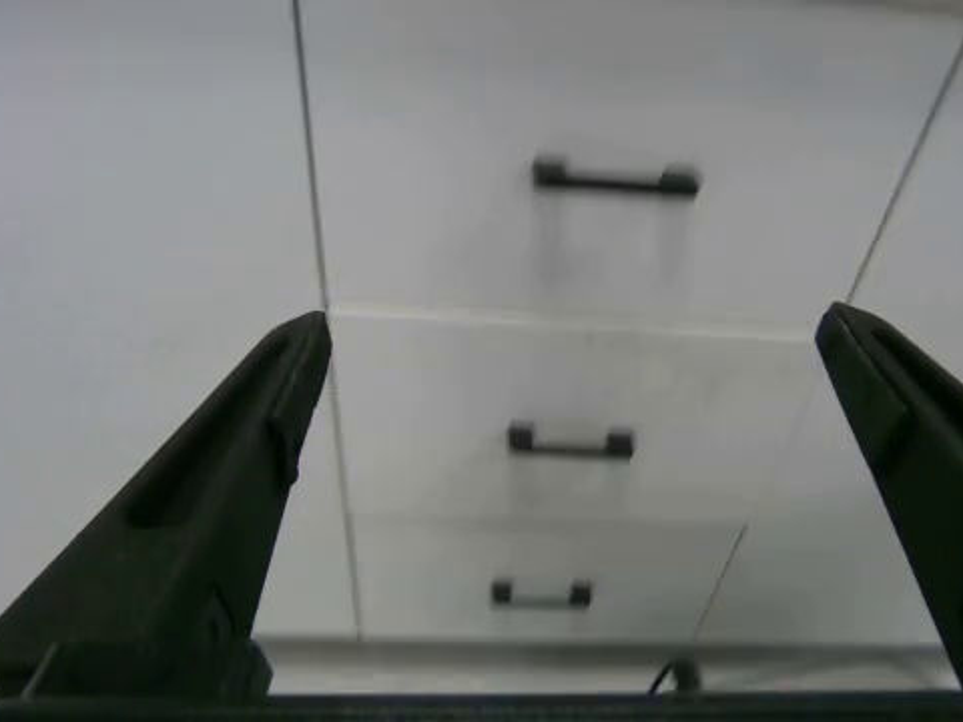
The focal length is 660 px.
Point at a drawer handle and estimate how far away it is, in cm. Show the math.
Location: (679, 181)
Endpoints: (532, 171), (700, 184)
Apparent span = sqrt((700 - 532)**2 + (184 - 171)**2) = 169 px
Actual span ~ 10.5 cm
Depth = focal length * actual span / apparent span = 660 * 10.5 / 169 = 41.0 cm
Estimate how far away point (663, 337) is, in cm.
48.6
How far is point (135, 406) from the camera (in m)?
0.485
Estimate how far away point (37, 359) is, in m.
0.457
